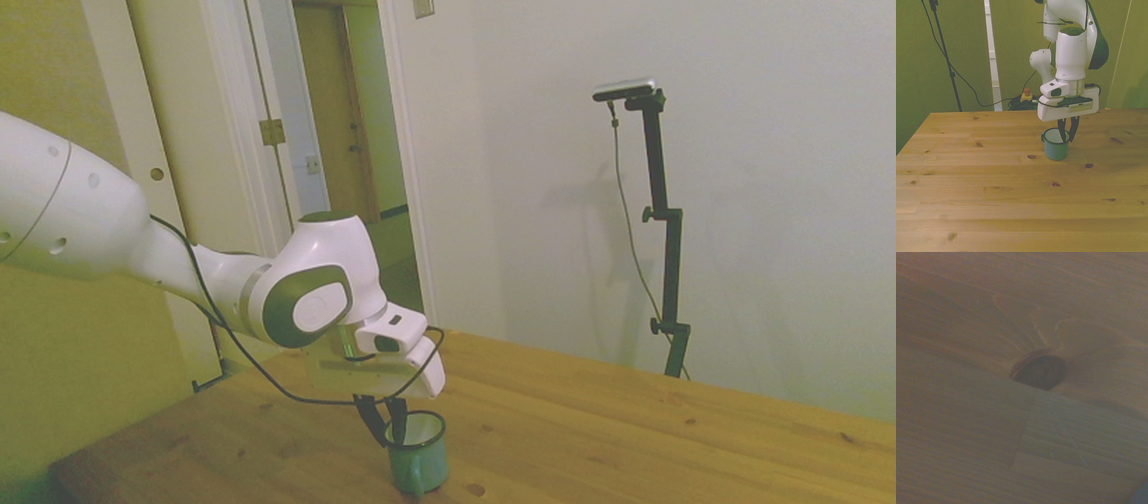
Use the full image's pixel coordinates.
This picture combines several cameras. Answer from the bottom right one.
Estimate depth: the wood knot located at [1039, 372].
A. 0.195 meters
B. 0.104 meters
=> A
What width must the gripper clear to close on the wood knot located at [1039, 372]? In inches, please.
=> 0.9 inches
